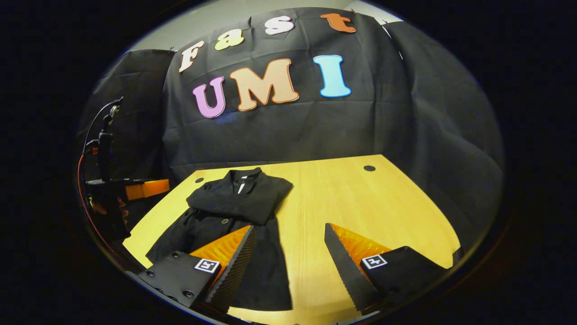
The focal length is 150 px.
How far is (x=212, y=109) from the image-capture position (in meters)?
0.799

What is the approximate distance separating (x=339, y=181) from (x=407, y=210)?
0.835 ft

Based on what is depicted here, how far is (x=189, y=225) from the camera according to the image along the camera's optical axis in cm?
33.5

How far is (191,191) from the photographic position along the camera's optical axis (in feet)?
1.950

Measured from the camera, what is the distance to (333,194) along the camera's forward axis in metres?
0.421

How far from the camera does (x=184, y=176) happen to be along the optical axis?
1126mm

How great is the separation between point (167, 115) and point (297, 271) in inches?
57.15

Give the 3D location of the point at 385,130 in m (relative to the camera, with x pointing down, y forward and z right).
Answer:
(-0.290, 0.648, 0.546)

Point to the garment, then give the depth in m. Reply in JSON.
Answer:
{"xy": [239, 203], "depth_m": 0.398}

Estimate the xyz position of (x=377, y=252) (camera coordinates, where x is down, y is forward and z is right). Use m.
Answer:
(0.062, 0.079, 0.066)

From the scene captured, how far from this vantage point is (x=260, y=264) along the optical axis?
238 mm

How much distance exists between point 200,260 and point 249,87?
90.3cm

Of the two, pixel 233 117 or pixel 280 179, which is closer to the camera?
pixel 280 179

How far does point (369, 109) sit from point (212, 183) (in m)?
0.902

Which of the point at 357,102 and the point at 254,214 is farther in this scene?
the point at 357,102

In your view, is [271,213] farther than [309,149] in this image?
No

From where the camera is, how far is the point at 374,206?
33.6 centimetres

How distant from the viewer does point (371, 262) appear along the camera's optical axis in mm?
64
